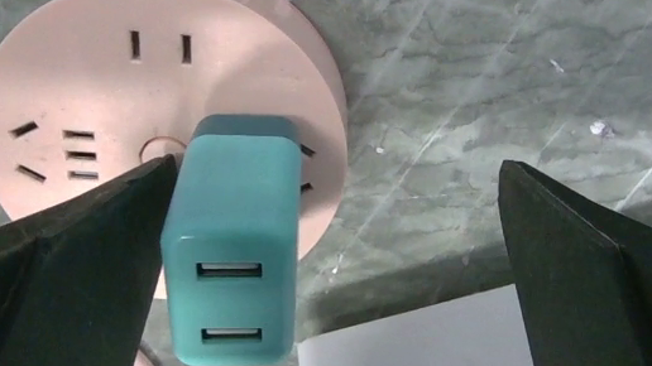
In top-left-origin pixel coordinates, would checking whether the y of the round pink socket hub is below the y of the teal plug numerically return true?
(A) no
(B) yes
(B) yes
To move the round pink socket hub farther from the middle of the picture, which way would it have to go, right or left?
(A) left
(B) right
(A) left
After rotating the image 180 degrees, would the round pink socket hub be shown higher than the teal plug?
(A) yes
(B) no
(B) no
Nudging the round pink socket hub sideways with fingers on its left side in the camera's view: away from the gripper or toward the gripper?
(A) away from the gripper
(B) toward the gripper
(B) toward the gripper
